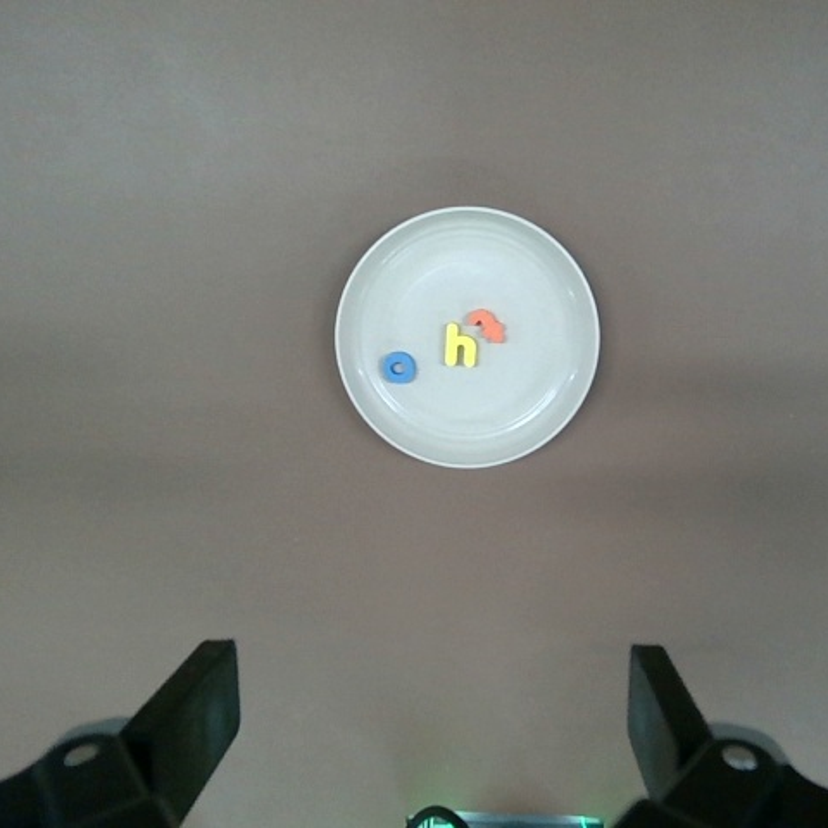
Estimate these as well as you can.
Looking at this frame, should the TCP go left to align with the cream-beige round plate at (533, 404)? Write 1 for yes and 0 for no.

0

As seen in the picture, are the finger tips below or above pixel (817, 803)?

above

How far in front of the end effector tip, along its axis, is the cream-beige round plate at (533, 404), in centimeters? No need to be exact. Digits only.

38

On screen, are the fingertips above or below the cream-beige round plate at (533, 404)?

below

